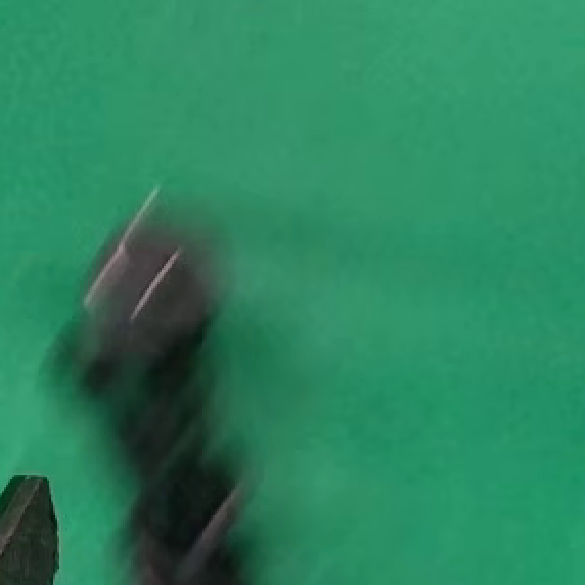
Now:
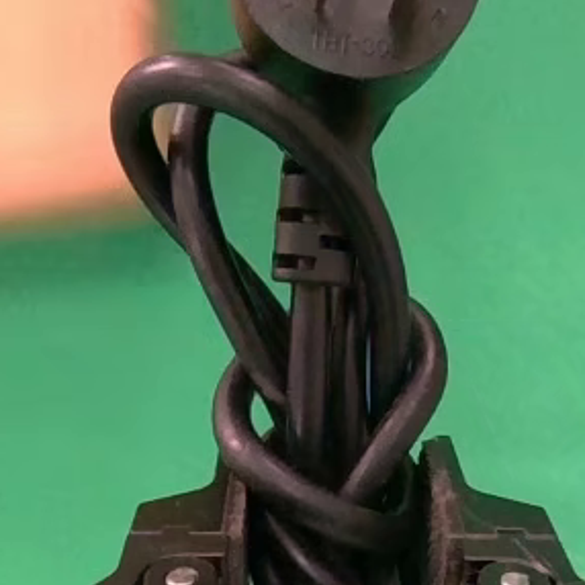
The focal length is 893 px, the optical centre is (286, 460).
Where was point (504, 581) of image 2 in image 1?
on the gripper
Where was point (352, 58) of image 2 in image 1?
moved
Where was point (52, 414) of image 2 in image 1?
out of view
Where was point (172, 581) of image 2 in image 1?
on the gripper
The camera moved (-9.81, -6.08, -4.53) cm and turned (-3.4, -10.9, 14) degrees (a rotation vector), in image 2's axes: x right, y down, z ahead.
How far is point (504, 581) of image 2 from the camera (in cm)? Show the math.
Match in image 1: it moves with the camera, so can't triangulate
Depth by eye ≈ 12.1 cm
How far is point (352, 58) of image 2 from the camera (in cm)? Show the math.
Match in image 1: it moved, so can't triangulate
Depth by eye ≈ 11.7 cm
